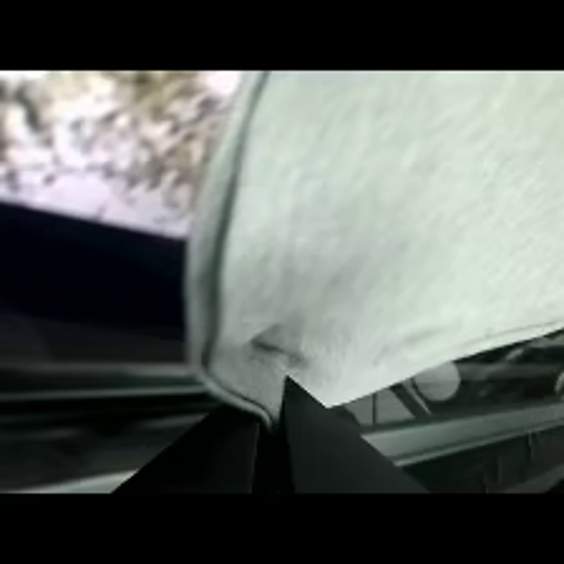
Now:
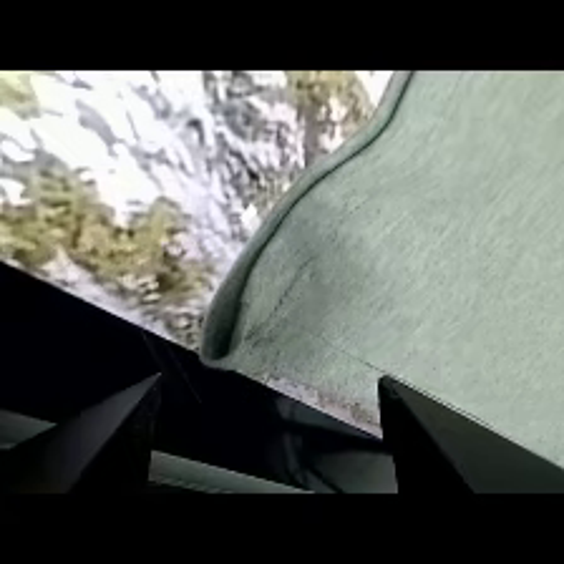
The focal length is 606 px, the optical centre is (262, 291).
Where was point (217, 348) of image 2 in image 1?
moved
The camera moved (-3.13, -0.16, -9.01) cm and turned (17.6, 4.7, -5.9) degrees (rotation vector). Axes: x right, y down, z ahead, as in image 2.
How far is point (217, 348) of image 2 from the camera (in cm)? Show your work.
Same point in image 1: it moved, so can't triangulate
Depth by eye ≈ 20.0 cm
